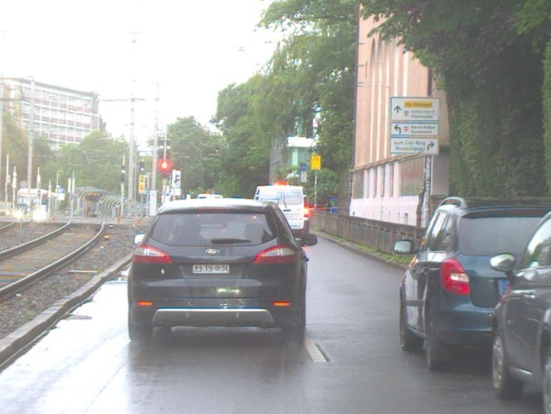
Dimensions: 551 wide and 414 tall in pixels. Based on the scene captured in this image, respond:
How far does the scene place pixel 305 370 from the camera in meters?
21.5

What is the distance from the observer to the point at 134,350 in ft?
70.3

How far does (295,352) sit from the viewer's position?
2140 centimetres

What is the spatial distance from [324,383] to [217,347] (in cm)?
386

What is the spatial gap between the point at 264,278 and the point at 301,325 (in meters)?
0.90

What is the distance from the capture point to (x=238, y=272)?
2146 cm

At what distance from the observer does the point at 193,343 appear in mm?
21819

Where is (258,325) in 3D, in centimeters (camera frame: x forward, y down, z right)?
(2226, 119, -17)

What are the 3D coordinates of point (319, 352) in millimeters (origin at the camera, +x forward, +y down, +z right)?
(20554, 1345, 406)

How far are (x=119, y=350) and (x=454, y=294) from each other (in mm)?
3768

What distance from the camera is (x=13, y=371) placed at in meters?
18.8

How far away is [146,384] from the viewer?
17.6m

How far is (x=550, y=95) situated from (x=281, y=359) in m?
30.1

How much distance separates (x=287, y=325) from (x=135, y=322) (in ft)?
5.22

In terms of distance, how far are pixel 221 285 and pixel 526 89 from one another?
3029 centimetres

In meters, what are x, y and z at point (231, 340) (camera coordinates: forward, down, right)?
(21.70, 1.30, -0.43)

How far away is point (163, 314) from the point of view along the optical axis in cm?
2150

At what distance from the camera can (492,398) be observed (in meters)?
16.6
